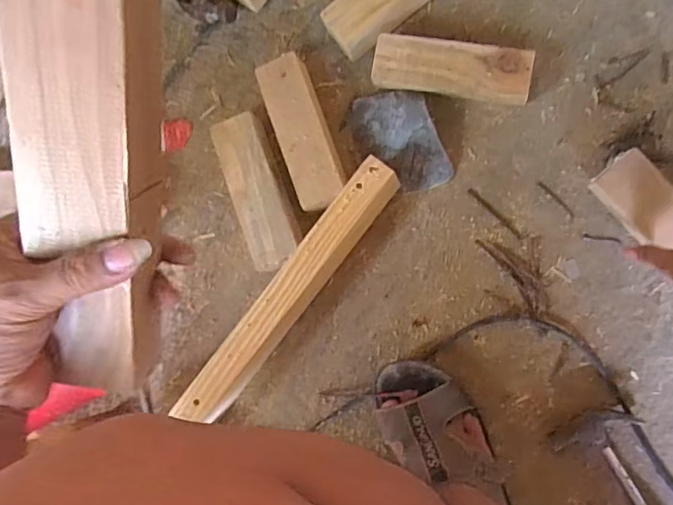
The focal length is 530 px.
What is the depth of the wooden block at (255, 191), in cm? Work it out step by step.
Edges: (227, 118), (278, 269)
Real span ≈ 19.8 cm
Apparent span = sqrt((278 - 227)^2 + (269 - 118)^2) = 159 px
Distance = focal length * real span / apparent span = 530 * 19.8 / 159 = 66.0 cm
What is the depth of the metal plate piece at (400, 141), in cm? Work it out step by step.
Edges: (378, 92), (419, 191)
Real span ≈ 13.2 cm
Apparent span = sqrt((419 - 378)^2 + (191 - 92)^2) = 107 px
Distance = focal length * real span / apparent span = 530 * 13.2 / 107 = 65.4 cm
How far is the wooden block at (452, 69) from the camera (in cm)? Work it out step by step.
Edges: (373, 59), (531, 79)
Real span ≈ 19.8 cm
Apparent span = sqrt((531 - 373)^2 + (79 - 59)^2) = 159 px
Distance = focal length * real span / apparent span = 530 * 19.8 / 159 = 66.0 cm
